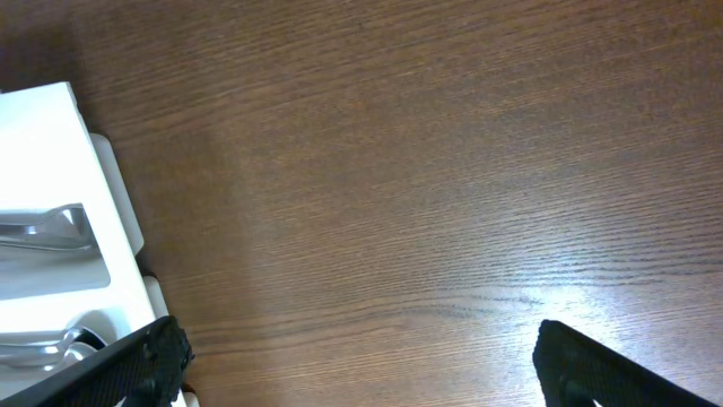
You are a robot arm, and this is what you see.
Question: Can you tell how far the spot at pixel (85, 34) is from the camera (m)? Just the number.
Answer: 0.226

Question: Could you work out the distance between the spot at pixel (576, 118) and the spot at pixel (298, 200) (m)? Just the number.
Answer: 0.180

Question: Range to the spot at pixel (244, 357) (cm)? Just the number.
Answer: 28.3

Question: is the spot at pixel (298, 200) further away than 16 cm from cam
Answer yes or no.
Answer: yes

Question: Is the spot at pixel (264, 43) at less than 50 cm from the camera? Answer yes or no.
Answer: yes

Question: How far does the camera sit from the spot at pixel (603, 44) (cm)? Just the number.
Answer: 20.7

